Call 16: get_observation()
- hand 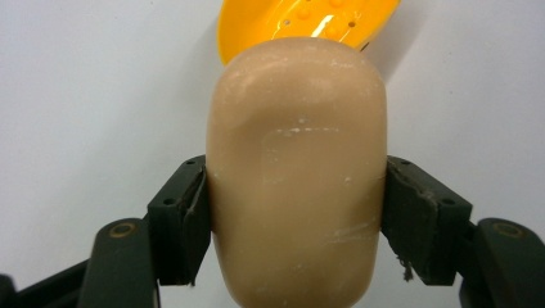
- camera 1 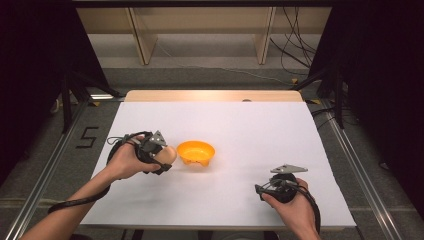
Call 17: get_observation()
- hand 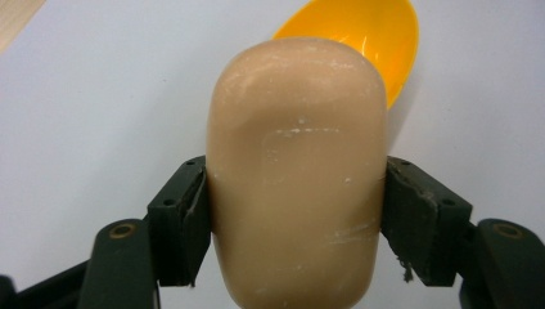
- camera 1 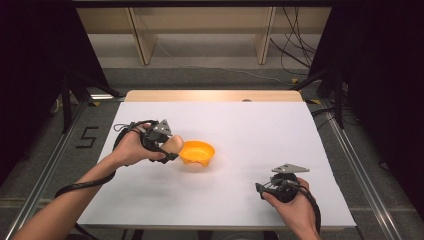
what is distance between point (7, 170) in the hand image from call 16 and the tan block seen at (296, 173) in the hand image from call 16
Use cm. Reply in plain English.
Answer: 23.0cm or so.
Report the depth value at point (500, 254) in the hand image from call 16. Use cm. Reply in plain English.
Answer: It's 5.6cm away.
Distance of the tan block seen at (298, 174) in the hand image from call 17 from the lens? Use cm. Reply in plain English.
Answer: It's about 7.8cm away.
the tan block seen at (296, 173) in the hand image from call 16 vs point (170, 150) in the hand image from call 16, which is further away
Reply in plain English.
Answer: Point (170, 150) in the hand image from call 16, by depth.
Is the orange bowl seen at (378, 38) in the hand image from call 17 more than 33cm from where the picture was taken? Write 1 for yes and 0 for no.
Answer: 0
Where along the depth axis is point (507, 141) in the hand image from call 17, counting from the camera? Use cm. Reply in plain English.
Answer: Its depth is about 19.1cm.
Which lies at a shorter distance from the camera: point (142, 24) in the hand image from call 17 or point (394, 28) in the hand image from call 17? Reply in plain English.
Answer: Should be point (394, 28) in the hand image from call 17.
